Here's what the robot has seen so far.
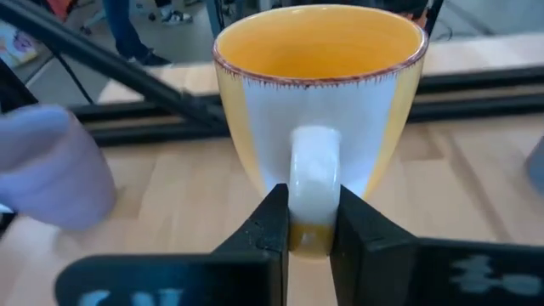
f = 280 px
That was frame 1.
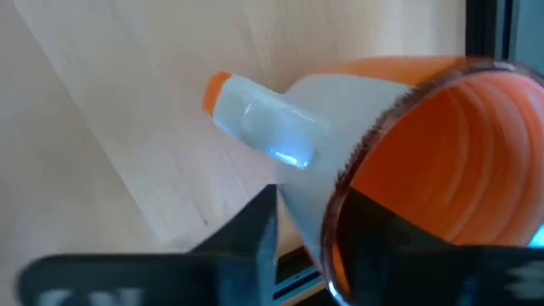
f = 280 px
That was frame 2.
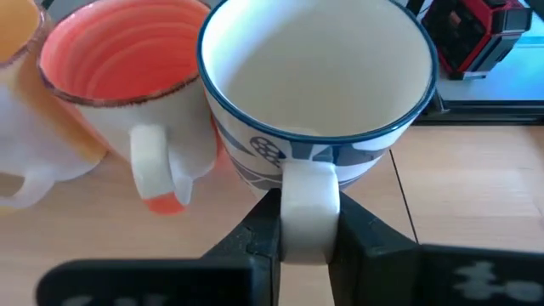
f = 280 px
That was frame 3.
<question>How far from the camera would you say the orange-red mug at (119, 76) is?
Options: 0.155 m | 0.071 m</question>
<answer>0.155 m</answer>
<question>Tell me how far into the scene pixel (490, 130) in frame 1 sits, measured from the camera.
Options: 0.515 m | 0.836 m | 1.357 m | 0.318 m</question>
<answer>0.318 m</answer>
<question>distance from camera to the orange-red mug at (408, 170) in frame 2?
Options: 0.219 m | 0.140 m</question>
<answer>0.140 m</answer>
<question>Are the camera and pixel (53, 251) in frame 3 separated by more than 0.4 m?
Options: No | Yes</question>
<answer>No</answer>
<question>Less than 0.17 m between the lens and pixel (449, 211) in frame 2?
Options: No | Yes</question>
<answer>Yes</answer>
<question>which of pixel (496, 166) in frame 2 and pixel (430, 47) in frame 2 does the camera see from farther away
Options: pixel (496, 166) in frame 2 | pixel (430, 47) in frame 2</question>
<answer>pixel (430, 47) in frame 2</answer>
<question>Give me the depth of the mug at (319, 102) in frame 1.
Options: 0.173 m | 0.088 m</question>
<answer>0.088 m</answer>
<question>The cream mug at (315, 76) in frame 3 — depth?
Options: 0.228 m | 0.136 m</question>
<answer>0.136 m</answer>
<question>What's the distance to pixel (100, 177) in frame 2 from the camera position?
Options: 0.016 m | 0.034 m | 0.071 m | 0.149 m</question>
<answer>0.149 m</answer>
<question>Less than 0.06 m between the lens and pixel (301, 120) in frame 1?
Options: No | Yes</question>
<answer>No</answer>
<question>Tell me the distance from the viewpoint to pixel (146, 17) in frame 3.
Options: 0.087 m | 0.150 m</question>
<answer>0.150 m</answer>
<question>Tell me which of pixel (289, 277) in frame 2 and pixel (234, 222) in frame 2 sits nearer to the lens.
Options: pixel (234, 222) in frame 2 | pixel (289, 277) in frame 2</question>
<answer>pixel (234, 222) in frame 2</answer>
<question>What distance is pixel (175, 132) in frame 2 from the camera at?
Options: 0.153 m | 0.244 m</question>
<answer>0.153 m</answer>
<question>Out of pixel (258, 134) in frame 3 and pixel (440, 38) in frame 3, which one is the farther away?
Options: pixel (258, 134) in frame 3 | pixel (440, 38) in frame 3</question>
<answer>pixel (440, 38) in frame 3</answer>
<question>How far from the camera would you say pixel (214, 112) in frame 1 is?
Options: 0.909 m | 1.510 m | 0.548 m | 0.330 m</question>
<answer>0.330 m</answer>
